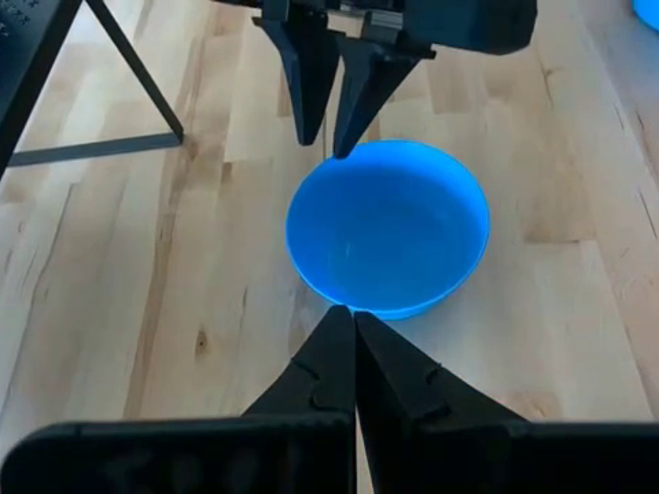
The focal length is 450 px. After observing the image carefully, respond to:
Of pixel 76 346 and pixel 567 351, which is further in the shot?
pixel 76 346

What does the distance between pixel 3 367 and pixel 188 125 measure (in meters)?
0.242

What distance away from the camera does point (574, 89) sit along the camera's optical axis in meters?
0.348

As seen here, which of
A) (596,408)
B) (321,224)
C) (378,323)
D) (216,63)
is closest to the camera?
(378,323)

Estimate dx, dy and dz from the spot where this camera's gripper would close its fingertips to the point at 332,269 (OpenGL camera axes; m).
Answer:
(-0.005, 0.005, -0.191)

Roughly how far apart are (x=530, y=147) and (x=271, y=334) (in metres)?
0.230

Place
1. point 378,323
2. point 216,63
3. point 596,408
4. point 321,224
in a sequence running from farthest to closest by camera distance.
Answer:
point 216,63 > point 321,224 > point 596,408 > point 378,323

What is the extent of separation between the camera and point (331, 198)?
0.306 meters

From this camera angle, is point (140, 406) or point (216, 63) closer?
point (140, 406)

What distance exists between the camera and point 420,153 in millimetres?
289

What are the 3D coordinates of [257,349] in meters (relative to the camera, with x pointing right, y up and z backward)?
(-0.047, -0.067, -0.288)

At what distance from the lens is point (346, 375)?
0.071 metres

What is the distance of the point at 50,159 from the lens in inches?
16.09

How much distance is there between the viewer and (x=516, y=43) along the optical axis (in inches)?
8.09

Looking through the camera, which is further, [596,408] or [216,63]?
[216,63]

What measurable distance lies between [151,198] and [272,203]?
4.21 inches

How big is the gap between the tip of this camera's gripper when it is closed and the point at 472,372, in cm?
17.6

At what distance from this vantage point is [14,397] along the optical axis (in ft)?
0.976

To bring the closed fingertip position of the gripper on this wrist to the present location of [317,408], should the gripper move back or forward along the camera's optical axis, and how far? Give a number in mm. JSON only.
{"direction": "back", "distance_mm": 49}

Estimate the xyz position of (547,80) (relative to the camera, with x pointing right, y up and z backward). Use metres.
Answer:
(0.173, 0.133, -0.357)

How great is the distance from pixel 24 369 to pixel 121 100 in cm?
26.7

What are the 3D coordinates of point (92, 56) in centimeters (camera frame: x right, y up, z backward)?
(-26.2, 21.0, -48.1)

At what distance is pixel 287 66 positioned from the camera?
264 millimetres

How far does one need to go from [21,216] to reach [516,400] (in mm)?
413

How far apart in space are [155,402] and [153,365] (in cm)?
2.5

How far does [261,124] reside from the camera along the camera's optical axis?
0.386 meters

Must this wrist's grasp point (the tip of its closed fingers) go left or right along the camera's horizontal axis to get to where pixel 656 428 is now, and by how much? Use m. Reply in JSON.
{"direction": "right", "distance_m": 0.020}
